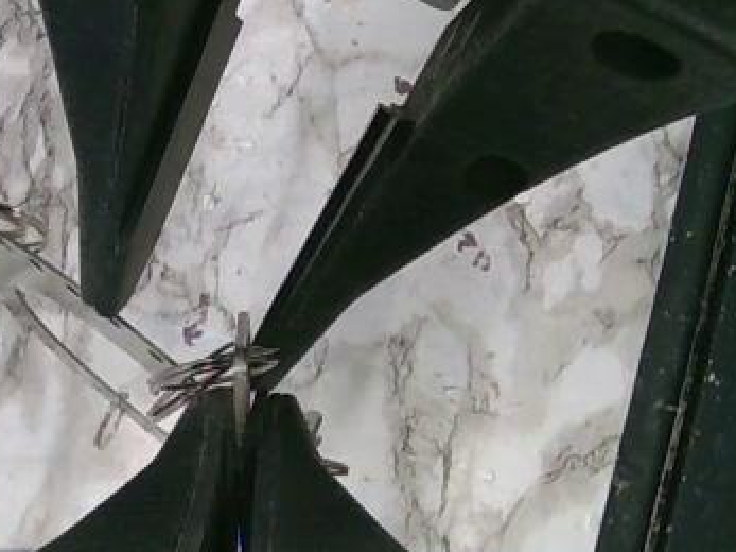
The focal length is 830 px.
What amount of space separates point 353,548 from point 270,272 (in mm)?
312

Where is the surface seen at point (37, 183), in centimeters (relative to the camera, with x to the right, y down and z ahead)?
(-15.4, -4.3, 37.6)

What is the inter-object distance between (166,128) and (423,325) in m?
0.27

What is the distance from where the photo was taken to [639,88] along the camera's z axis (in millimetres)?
79

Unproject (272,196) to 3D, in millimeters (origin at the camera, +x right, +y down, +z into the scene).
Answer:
(-45, -37, 388)

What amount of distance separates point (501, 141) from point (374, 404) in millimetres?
303

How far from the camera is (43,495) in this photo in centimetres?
37.0

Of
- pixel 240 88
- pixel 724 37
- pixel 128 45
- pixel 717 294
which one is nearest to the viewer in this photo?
pixel 724 37

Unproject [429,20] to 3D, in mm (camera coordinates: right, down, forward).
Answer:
(28, -120, 399)

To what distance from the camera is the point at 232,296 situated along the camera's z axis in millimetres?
384

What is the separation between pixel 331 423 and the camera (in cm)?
38.7

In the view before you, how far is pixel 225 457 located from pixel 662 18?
2.95 inches

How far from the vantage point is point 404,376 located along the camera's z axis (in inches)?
15.43

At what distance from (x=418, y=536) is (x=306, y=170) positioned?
17.9cm

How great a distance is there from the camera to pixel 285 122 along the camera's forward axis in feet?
1.28

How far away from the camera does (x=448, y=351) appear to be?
0.40m

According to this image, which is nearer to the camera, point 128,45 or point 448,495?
point 128,45

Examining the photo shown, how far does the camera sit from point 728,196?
16.39 inches

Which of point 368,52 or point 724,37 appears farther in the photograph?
point 368,52

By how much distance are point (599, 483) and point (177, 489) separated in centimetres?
34.1

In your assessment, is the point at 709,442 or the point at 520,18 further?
the point at 709,442

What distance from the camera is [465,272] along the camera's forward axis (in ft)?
1.30

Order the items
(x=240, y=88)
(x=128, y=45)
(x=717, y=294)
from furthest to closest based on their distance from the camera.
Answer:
(x=717, y=294) → (x=240, y=88) → (x=128, y=45)
